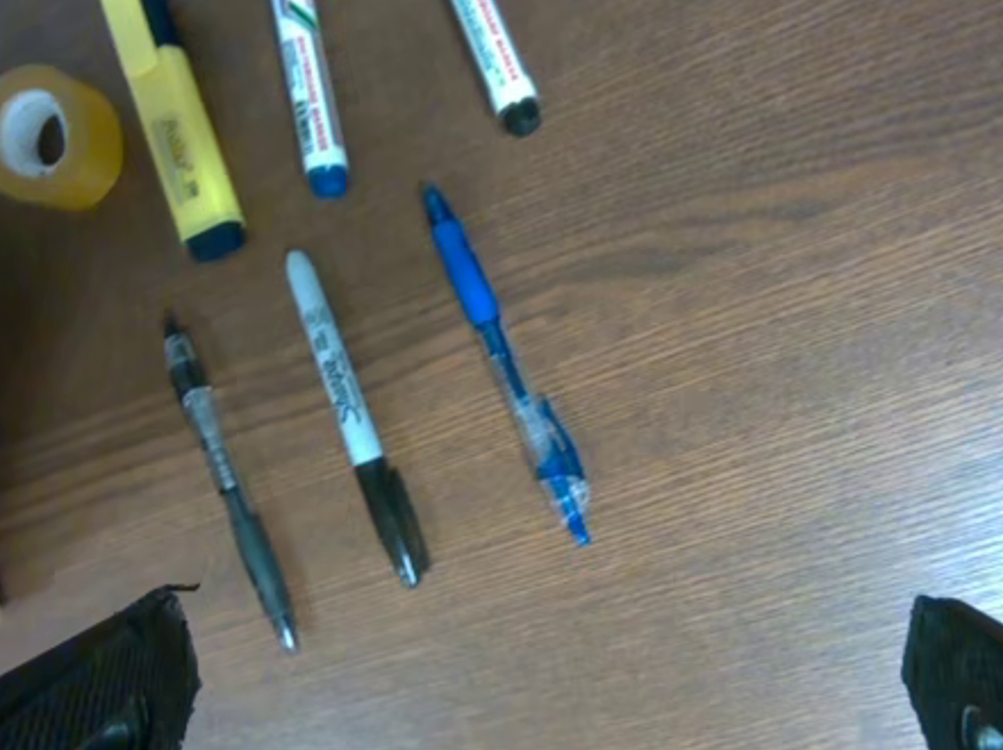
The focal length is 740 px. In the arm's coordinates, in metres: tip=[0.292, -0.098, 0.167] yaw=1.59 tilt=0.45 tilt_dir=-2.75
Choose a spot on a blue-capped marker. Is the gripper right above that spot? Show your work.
Blue-capped marker: at (542, 430)
Going straight down, the gripper lands at: (646, 456)
Error right in the picture ≈ -0.037 m
Error up in the picture ≈ 0.009 m
Picture right, in the arm's axes = (cos(yaw), sin(yaw)) = (cos(1.59), sin(1.59)) = (-0.019, 1.000)
Picture up, in the arm's axes = (-sin(yaw), cos(yaw)) = (-1.000, -0.019)
Move = error right × picture right + error up × picture up = -0.037 × (-0.019, 1.000) + 0.009 × (-1.000, -0.019) = (-0.008, -0.037) m
Target = tip + move = (0.292, -0.098) + (-0.008, -0.037) = (0.284, -0.135) m
Distance to move = √((-0.008)² + (-0.037)²) = 0.038 m
Lined up (within 0.02 m)? 0.038 ≥ 0.02, so no
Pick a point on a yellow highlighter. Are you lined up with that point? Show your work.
Yellow highlighter: at (183, 142)
Going straight down, the gripper lands at: (646, 456)
Error right in the picture ≈ -0.180 m
Error up in the picture ≈ 0.119 m
Picture right, in the arm's axes = (cos(yaw), sin(yaw)) = (cos(1.59), sin(1.59)) = (-0.019, 1.000)
Picture up, in the arm's axes = (-sin(yaw), cos(yaw)) = (-1.000, -0.019)
Move = error right × picture right + error up × picture up = -0.180 × (-0.019, 1.000) + 0.119 × (-1.000, -0.019) = (-0.116, -0.182) m
Target = tip + move = (0.292, -0.098) + (-0.116, -0.182) = (0.176, -0.280) m
Distance to move = √((-0.116)² + (-0.182)²) = 0.216 m
Lined up (within 0.02 m)? 0.216 ≥ 0.02, so no
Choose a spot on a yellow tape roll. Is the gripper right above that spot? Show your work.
Yellow tape roll: at (46, 128)
Going straight down, the gripper lands at: (646, 456)
Error right in the picture ≈ -0.253 m
Error up in the picture ≈ 0.132 m
Picture right, in the arm's axes = (cos(yaw), sin(yaw)) = (cos(1.59), sin(1.59)) = (-0.019, 1.000)
Picture up, in the arm's axes = (-sin(yaw), cos(yaw)) = (-1.000, -0.019)
Move = error right × picture right + error up × picture up = -0.253 × (-0.019, 1.000) + 0.132 × (-1.000, -0.019) = (-0.127, -0.256) m
Target = tip + move = (0.292, -0.098) + (-0.127, -0.256) = (0.165, -0.354) m
Distance to move = √((-0.127)² + (-0.256)²) = 0.286 m
Lined up (within 0.02 m)? 0.286 ≥ 0.02, so no
